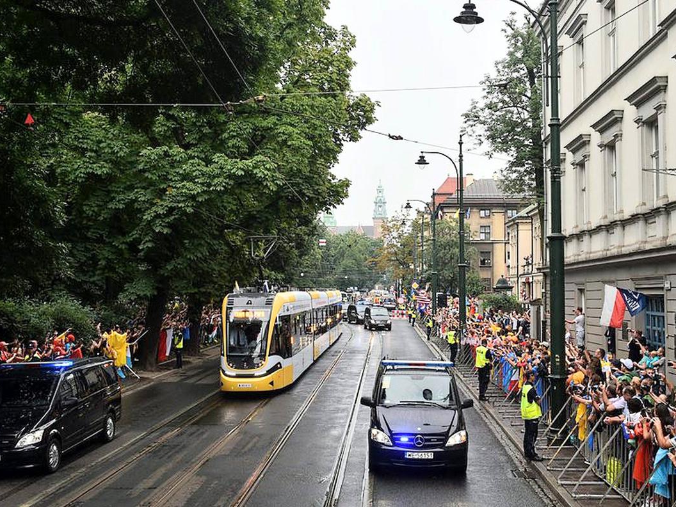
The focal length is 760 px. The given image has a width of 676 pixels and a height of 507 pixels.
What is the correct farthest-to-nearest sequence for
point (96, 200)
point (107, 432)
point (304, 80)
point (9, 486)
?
point (304, 80) > point (96, 200) > point (107, 432) > point (9, 486)

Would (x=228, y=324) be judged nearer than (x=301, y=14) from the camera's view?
Yes

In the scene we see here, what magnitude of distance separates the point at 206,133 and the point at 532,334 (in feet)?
60.5

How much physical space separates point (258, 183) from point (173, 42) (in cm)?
1177

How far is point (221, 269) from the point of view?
90.0 ft

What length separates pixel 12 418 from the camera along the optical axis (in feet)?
41.5

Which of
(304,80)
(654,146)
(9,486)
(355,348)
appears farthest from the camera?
(355,348)

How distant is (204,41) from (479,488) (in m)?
8.06

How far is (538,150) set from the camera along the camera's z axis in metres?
32.1

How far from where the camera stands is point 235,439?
15.4 meters

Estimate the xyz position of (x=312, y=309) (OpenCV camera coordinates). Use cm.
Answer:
(-102, 222, 3040)

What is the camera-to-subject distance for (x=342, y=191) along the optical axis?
30490 mm

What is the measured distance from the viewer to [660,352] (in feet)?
53.6

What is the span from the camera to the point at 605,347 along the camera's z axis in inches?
880

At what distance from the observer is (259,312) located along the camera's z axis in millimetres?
22216

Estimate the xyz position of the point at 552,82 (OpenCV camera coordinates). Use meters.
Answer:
(3.98, -3.17, 14.02)

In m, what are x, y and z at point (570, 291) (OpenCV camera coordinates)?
(8.25, 1.35, 26.75)

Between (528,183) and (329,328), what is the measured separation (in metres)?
12.9

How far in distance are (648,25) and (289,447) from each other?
1358cm

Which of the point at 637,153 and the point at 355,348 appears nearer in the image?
the point at 637,153

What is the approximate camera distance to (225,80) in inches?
510

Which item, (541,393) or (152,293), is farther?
(152,293)

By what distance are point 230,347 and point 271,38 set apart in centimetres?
904
